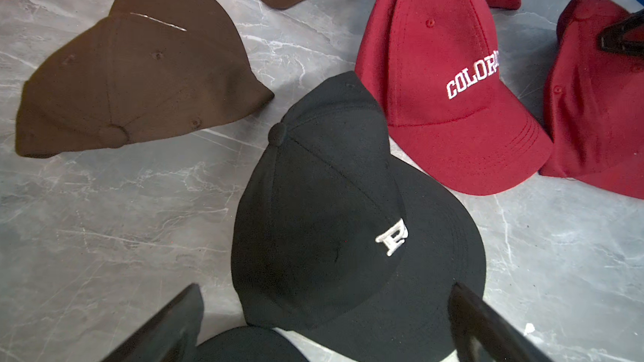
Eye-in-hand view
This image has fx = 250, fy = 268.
**Question:** If the red COLORADO cap at pixel (463, 127) were knocked straight sideways toward the closer of the photo's left and right edges, which edge would it head for, left or right?
**Answer:** Right

**Question:** Which side of the black cap at pixel (357, 241), right or left in the camera view, faces away from the red COLORADO cap at pixel (463, 127)?
**Answer:** Left

**Question:** If the camera's far clipping plane were pulled steadily inward, which of the red COLORADO cap at pixel (463, 127) or the black cap at pixel (357, 241) would get clipped first?
**Answer:** The red COLORADO cap

**Question:** If you swept your eyes down from the top edge of the picture, which of the black cap at pixel (357, 241) or the red COLORADO cap at pixel (463, 127) would you come to first?
**Answer:** The red COLORADO cap

**Question:** Using the usual image convention with the origin at the top-left corner, which has a greater row index: the red COLORADO cap at pixel (463, 127) or the black cap at pixel (357, 241)?
**Answer:** The black cap

